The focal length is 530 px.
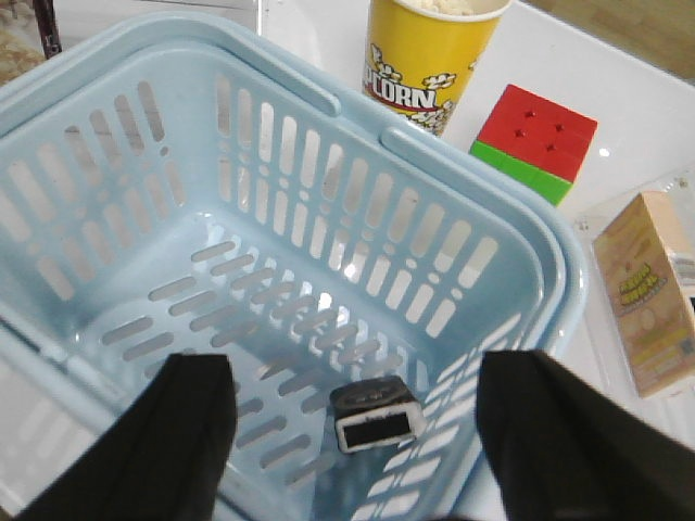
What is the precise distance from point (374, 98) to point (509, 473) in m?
0.442

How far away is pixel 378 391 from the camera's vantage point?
0.360 metres

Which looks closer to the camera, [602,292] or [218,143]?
[218,143]

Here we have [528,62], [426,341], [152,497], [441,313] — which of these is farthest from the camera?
[528,62]

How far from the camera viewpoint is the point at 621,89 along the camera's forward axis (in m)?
0.657

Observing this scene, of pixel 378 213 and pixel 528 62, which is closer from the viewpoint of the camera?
pixel 378 213

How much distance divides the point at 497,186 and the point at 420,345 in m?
0.173

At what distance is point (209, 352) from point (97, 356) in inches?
3.12

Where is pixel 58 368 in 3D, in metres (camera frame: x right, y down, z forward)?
(-0.117, 0.049, 0.220)

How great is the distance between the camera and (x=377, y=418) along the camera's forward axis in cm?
32.8

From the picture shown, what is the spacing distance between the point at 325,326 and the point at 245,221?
116 mm

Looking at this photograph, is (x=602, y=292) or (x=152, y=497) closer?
(x=152, y=497)

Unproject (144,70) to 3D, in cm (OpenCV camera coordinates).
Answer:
(-12.5, -11.2, 34.0)

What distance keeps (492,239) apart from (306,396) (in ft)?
0.599

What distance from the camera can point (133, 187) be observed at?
39.1 cm

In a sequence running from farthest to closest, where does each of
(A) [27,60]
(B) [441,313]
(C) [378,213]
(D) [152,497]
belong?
(A) [27,60] → (B) [441,313] → (C) [378,213] → (D) [152,497]

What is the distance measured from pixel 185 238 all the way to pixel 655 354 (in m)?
0.392

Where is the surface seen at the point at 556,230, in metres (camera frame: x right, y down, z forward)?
(0.114, -0.009, 0.288)

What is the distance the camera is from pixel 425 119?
49.8cm

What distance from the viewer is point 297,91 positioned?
33.3cm

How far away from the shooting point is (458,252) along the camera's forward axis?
340 mm

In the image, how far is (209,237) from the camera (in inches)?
18.31

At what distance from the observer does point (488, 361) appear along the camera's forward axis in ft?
0.357
